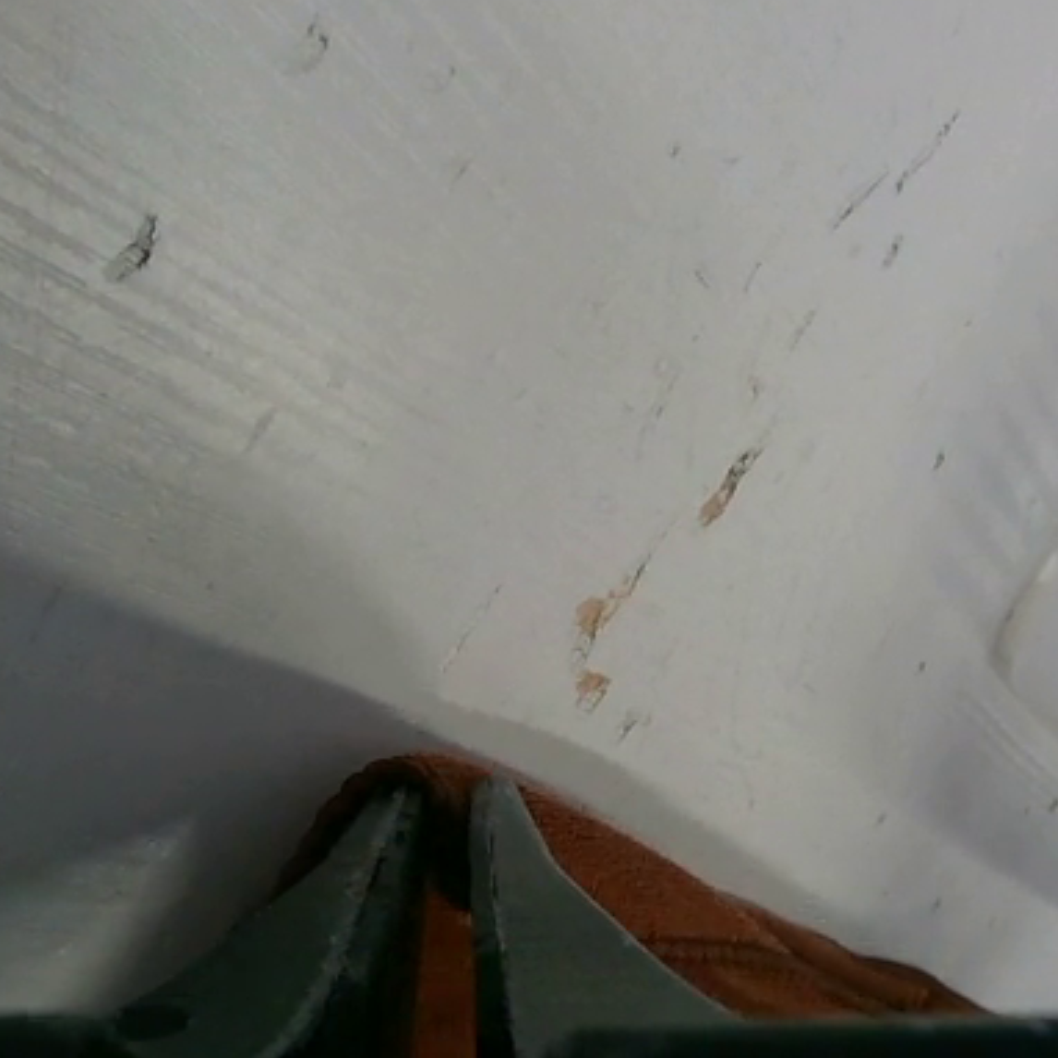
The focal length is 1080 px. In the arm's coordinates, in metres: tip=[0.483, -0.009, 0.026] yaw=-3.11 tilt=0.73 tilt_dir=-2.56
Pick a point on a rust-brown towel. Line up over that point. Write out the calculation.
Rust-brown towel: pixel (743, 956)
Spot straight below the gripper: (397, 740)
Gap right in the image ≈ 0.073 m
Gap up in the image ≈ -0.077 m
Image right, in the arm's axes = (cos(yaw), sin(yaw)) = (cos(-3.11), sin(-3.11)) = (-1.000, -0.032)
Image up, in the arm's axes = (-sin(yaw), cos(yaw)) = (0.032, -1.000)
Move = gap right · image right + gap up · image up = 0.073 · (-1.000, -0.032) + (-0.077) · (0.032, -1.000) = (-0.075, 0.075) m
Goal = tip + move = (0.483, -0.009) + (-0.075, 0.075) = (0.408, 0.066) m
Length of the move = √((-0.075)² + 0.075²) = 0.106 m
Lined up before the move (within 0.02 m)? 0.106 ≥ 0.02, so no
